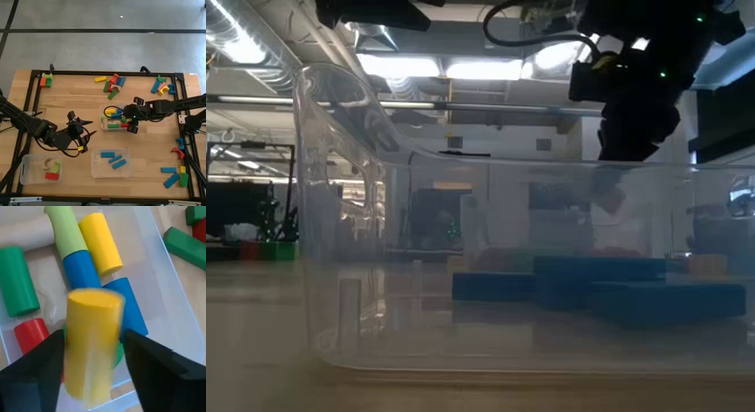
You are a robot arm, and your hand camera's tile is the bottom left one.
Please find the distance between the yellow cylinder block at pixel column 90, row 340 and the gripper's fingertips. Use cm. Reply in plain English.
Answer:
Measured from the fingertips, the yellow cylinder block at pixel column 90, row 340 is 2.5 centimeters away.
